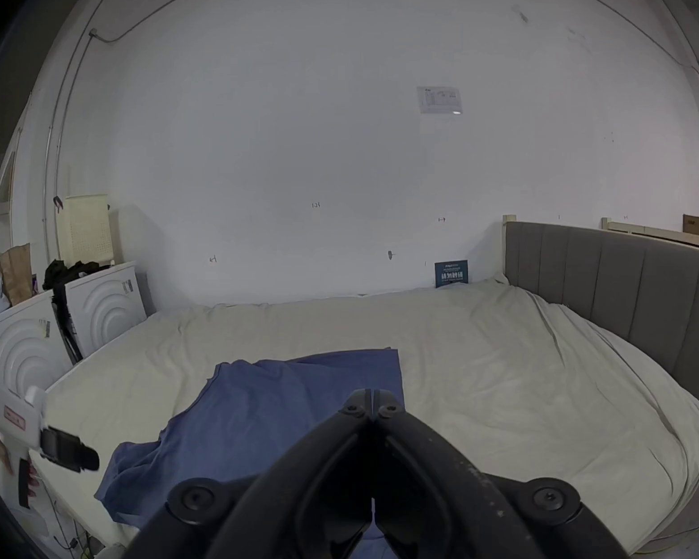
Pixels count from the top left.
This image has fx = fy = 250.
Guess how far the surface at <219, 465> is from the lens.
Looks like 32.9 centimeters.
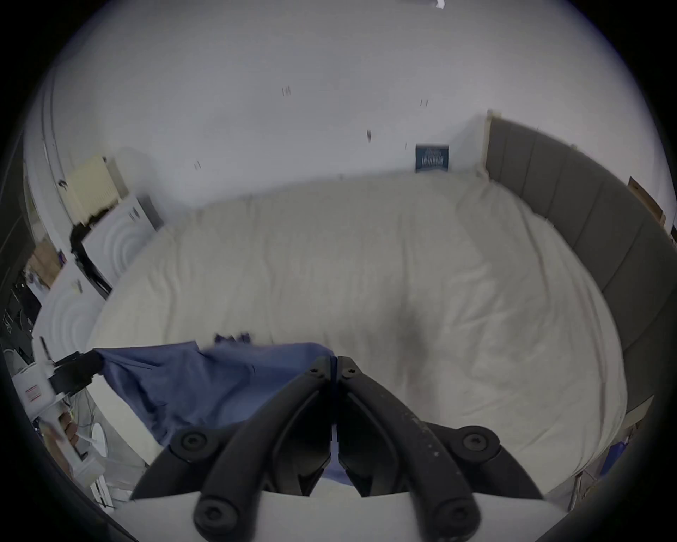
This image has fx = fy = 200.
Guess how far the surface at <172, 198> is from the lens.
Looks like 102.5 centimeters.
